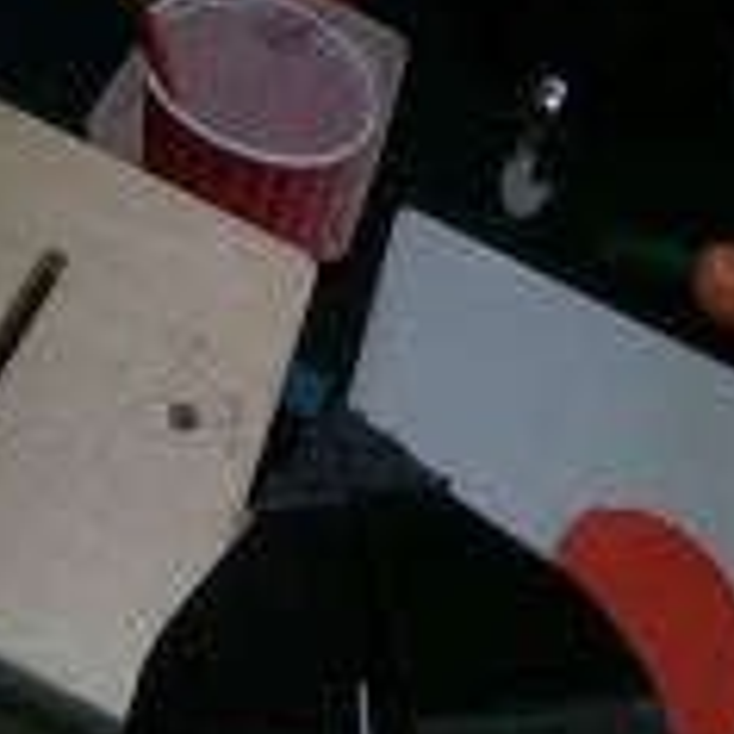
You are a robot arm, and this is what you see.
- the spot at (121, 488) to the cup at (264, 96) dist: 21.5cm
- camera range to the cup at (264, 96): 42.9cm
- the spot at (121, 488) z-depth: 24.8cm
